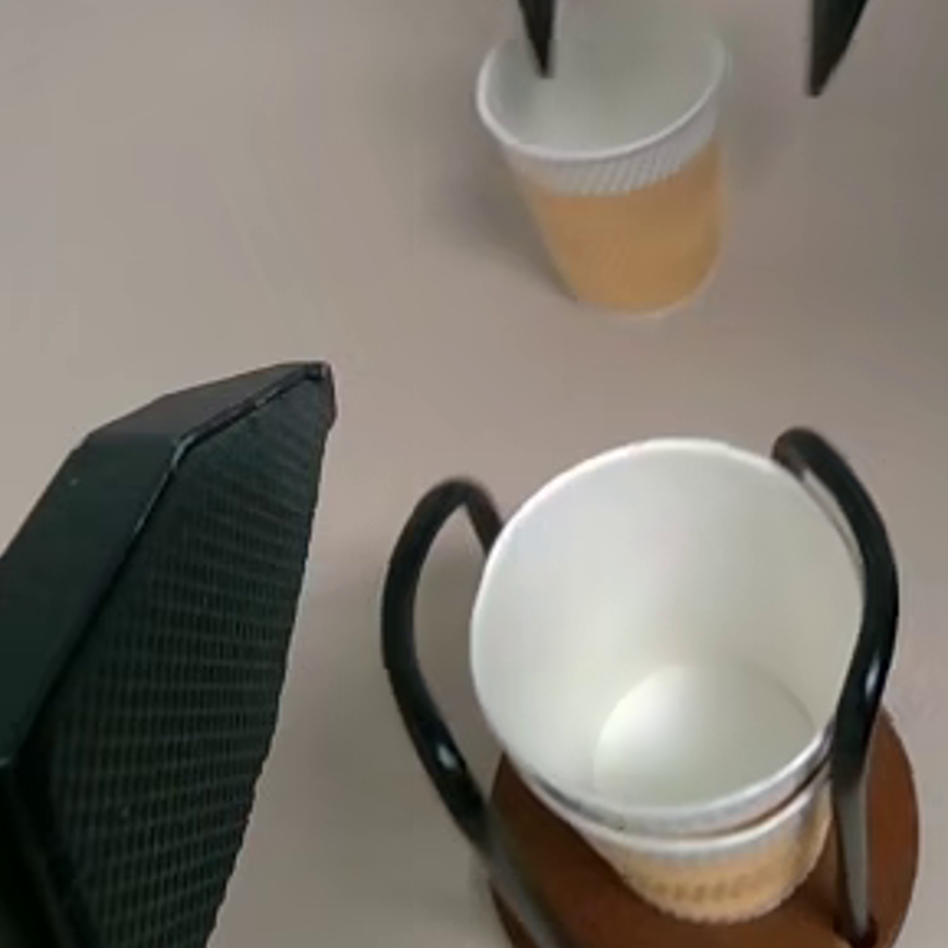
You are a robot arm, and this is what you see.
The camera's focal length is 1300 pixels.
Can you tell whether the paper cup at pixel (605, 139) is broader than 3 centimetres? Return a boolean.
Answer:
true
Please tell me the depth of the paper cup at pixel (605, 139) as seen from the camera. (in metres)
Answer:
Its depth is about 0.382 metres.
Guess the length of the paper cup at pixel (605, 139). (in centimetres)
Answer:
Probably 9.1 centimetres.
